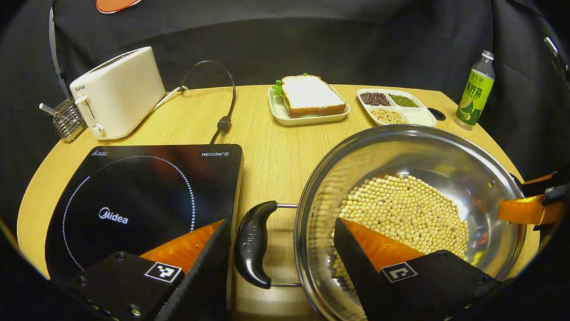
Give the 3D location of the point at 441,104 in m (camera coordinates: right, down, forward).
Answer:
(0.400, -0.149, 0.388)

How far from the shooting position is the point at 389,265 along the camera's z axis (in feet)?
0.267

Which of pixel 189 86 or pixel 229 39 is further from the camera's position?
pixel 189 86

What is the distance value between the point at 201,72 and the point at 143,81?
194 millimetres

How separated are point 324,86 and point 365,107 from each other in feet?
0.308

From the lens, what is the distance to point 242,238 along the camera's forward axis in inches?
5.20

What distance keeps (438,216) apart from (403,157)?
9.5cm

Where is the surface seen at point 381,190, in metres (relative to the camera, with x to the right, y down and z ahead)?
(0.109, 0.041, 0.212)

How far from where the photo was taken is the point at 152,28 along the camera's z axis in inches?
14.17

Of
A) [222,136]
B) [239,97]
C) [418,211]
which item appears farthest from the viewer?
[239,97]

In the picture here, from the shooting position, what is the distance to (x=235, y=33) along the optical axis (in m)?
0.417

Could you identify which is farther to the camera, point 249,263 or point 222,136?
point 222,136

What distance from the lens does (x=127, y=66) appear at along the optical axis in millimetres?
267

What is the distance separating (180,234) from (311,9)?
57.8cm

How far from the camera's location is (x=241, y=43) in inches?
17.34

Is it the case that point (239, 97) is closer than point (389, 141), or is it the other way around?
point (389, 141)

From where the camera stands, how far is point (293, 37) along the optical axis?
17.26 inches

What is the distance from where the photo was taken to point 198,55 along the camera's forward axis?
45.0 centimetres

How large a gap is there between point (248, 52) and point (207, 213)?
1.571 feet

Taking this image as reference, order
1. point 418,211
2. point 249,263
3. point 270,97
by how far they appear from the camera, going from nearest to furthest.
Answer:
1. point 249,263
2. point 418,211
3. point 270,97

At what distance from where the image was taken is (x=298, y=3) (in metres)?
0.365

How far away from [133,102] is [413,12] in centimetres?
78.9

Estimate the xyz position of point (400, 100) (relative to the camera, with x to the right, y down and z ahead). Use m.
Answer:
(0.248, -0.138, 0.367)
